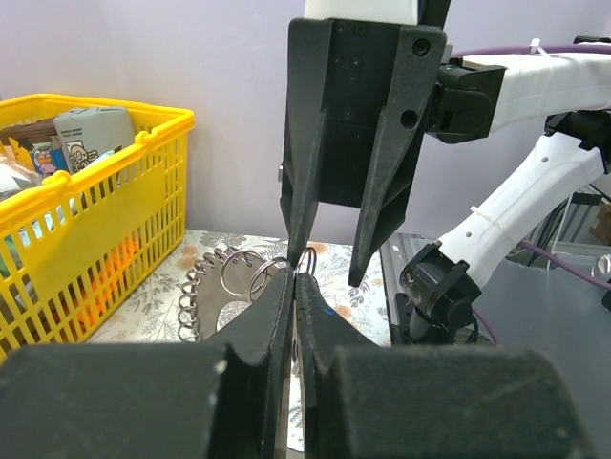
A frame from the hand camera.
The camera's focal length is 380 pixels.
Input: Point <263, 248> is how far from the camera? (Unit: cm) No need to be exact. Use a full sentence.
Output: Point <263, 248> sits 72 cm from the camera.
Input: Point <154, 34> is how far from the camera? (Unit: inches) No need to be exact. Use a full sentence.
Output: The z-distance from the camera to point <154, 34> is 24 in.
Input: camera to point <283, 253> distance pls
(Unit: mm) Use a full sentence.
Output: The distance from the camera to point <283, 253> is 705 mm.
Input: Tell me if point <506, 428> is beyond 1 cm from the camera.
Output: yes
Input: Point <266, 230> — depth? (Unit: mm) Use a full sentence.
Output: Point <266, 230> appears at a camera distance of 788 mm.
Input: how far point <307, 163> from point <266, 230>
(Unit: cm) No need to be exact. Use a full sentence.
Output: distance from point <307, 163> to point <266, 230> is roughly 62 cm
